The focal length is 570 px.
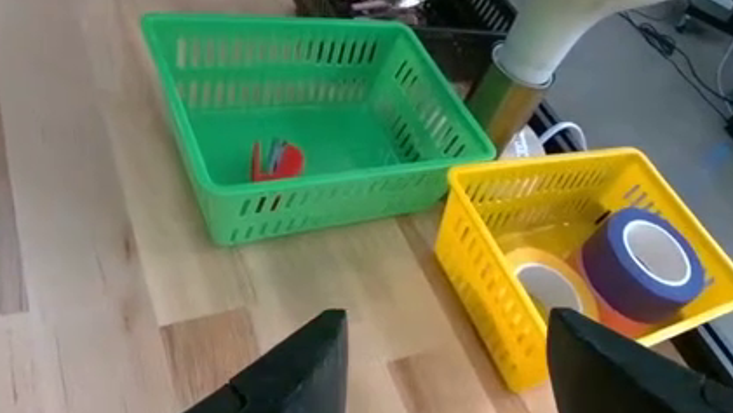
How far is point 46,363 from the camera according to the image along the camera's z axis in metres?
0.22

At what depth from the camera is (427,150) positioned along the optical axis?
324mm

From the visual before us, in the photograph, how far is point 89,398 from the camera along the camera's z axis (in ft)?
0.70

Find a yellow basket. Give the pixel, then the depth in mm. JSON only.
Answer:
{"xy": [493, 290], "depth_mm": 258}

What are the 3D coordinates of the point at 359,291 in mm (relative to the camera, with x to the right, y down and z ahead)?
(-3, 43, 281)

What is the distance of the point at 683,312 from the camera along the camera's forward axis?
0.29 meters

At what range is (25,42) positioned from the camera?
1.042 feet

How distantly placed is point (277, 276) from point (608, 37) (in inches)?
119.30

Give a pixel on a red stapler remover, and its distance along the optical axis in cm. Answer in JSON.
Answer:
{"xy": [277, 157], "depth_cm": 29.6}

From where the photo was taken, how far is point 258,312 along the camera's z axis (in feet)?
0.84

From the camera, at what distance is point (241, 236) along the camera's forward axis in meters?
0.27

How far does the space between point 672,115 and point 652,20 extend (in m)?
0.98

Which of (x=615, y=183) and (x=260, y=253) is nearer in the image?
(x=260, y=253)

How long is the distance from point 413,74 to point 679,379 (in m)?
0.28

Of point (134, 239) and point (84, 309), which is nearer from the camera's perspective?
point (84, 309)

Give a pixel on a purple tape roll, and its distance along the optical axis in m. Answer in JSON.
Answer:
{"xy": [646, 262], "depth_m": 0.287}

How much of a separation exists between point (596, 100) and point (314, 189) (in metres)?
2.42

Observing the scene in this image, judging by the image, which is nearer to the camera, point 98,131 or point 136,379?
point 136,379

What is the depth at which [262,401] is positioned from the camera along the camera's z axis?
0.07 m

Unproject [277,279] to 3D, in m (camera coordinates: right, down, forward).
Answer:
(-0.042, 0.035, 0.272)
